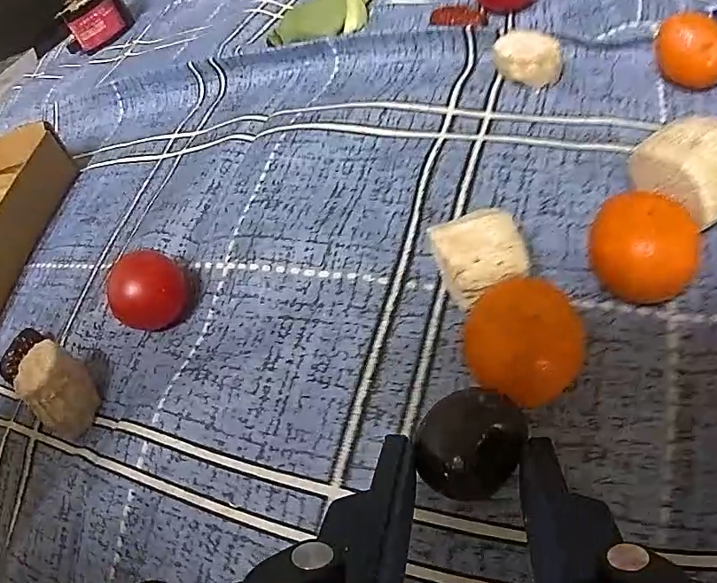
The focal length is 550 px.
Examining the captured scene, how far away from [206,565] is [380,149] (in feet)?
0.539

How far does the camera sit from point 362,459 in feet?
0.478

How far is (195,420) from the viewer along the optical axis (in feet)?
0.557

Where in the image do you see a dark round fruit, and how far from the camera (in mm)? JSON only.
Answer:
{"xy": [472, 444], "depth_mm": 112}

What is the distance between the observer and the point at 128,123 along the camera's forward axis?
1.031 feet

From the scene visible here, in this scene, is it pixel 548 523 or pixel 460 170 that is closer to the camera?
pixel 548 523

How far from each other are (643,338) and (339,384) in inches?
3.54

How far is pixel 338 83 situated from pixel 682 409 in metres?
0.211

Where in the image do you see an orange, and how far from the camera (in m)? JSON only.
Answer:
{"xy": [524, 342], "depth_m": 0.124}

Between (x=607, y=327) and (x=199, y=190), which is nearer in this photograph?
(x=607, y=327)

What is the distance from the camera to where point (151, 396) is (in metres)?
0.181

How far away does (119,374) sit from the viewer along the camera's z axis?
0.193 m

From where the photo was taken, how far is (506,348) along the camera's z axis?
126 mm

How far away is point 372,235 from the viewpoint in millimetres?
190

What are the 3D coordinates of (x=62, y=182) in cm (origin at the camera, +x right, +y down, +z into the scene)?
(-18.1, -6.5, 28.9)

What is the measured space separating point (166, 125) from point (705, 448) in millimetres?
301

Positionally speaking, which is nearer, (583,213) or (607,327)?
(607,327)

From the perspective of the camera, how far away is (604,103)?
0.639 feet

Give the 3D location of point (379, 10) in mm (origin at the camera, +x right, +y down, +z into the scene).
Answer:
(7, -167, 294)
